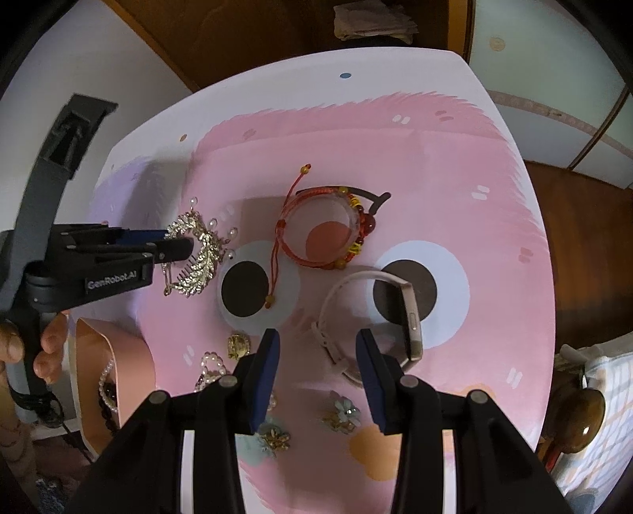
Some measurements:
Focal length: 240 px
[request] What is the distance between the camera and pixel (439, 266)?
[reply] It's 0.143 meters away.
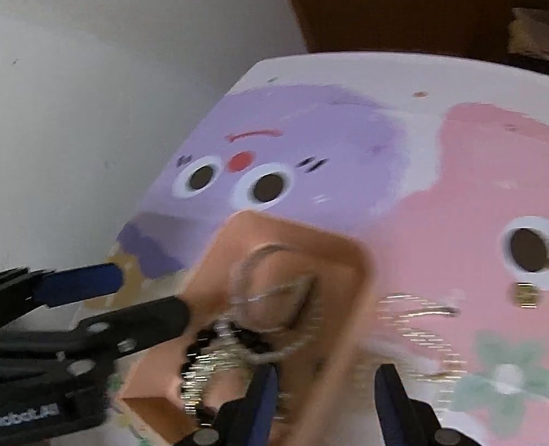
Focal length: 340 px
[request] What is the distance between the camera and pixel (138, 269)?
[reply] It's 0.350 meters away.
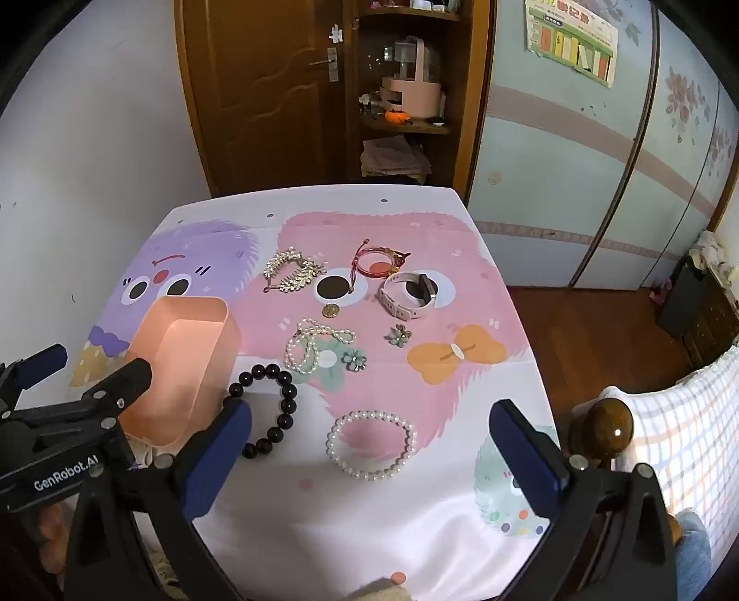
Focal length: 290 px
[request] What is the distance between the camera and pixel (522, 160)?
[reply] It's 0.772 meters away.
